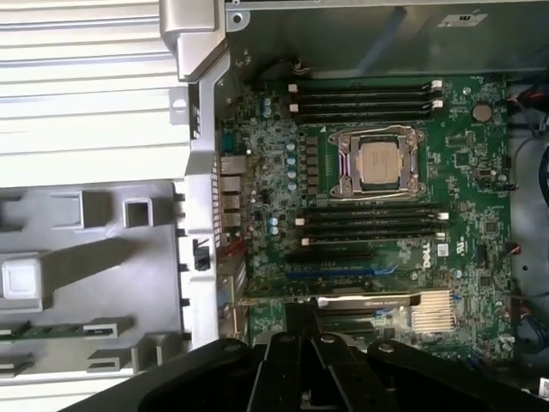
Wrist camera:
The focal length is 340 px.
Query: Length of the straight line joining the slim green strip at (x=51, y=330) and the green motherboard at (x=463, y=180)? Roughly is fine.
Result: 47 cm
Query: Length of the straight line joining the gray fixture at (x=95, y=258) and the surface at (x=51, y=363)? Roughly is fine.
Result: 16 cm
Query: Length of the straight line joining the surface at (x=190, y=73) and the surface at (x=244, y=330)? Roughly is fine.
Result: 23 cm
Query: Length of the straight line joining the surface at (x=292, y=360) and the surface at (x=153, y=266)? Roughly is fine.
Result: 31 cm
